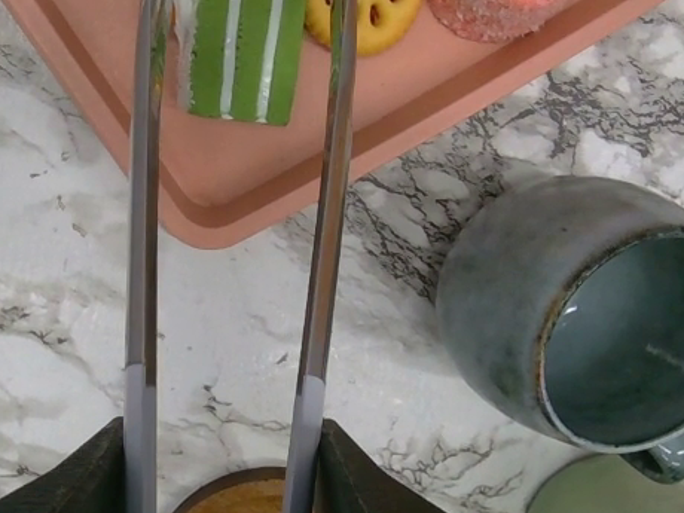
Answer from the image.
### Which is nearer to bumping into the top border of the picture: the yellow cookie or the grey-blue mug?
the yellow cookie

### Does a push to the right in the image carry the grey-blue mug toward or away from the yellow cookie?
away from

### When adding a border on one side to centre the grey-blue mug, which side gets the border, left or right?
right

